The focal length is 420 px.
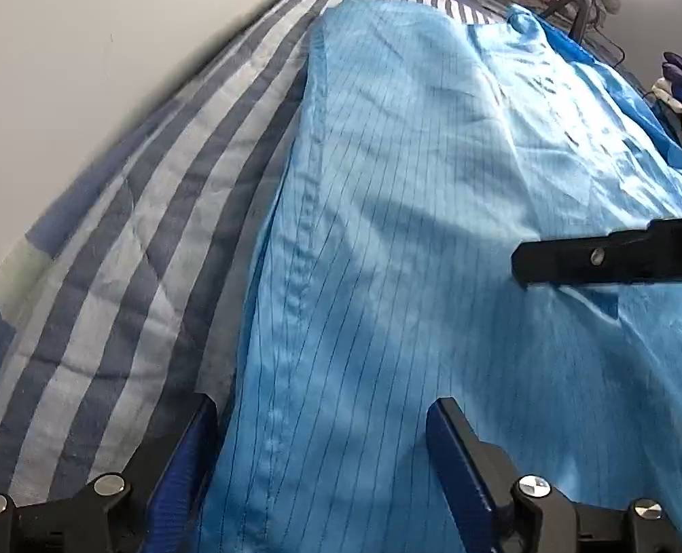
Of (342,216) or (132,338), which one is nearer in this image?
(132,338)

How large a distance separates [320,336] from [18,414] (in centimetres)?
10.6

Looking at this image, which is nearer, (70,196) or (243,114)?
(70,196)

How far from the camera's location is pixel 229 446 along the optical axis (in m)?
0.110

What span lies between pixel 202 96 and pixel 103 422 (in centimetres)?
17.9

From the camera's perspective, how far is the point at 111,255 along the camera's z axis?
14.2 cm

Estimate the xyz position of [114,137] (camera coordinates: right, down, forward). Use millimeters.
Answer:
(-122, -78, 199)

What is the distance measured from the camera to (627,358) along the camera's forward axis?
0.603 ft

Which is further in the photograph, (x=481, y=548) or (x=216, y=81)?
(x=216, y=81)

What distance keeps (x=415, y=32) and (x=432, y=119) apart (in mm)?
144

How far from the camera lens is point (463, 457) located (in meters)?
0.092

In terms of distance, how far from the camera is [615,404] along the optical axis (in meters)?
0.169

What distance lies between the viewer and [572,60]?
53.7cm

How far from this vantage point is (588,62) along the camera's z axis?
0.538m

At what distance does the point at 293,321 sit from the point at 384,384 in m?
0.038

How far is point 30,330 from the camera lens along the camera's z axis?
0.377 feet

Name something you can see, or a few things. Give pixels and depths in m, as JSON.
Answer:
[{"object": "large light-blue pinstriped garment", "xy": [453, 248], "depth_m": 0.191}, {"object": "blue-and-white striped bedsheet", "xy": [155, 248], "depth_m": 0.150}]

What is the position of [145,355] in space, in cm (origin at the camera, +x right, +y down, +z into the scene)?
(-6.4, 2.5, 12.6)
